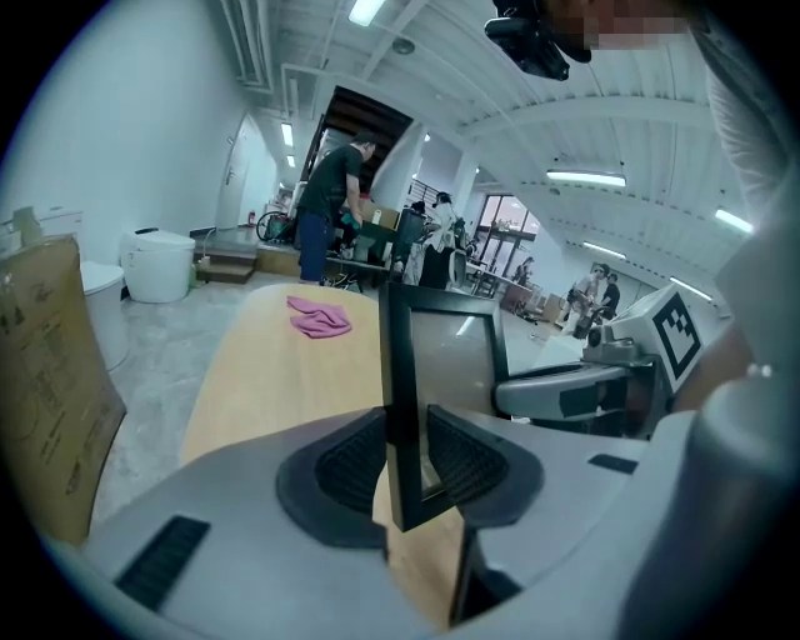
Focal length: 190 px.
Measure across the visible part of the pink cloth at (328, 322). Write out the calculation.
Real span ≈ 15.6 cm
Opposite edges: (295, 315), (351, 328)
Apparent span = √((351 - 295)² + (328 - 315)²) = 57 px
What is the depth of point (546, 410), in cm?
10.5
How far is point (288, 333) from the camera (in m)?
0.40
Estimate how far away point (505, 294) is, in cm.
438.0
